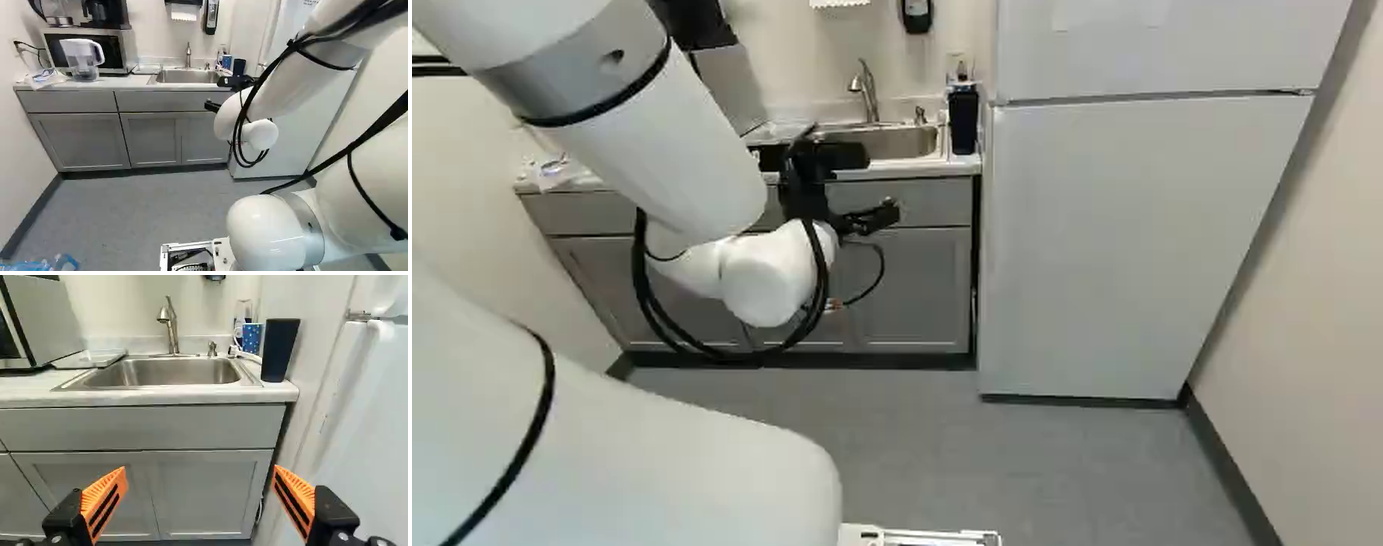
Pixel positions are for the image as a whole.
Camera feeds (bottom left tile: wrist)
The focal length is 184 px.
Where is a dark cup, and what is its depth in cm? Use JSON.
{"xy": [279, 350], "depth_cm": 51.4}
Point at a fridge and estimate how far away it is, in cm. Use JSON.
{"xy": [376, 437], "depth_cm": 43.0}
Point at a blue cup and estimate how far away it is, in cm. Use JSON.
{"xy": [252, 338], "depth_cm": 82.1}
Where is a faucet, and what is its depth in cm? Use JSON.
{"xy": [173, 325], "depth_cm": 83.8}
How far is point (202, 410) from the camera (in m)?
0.54
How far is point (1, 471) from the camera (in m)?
0.65
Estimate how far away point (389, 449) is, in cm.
44.5
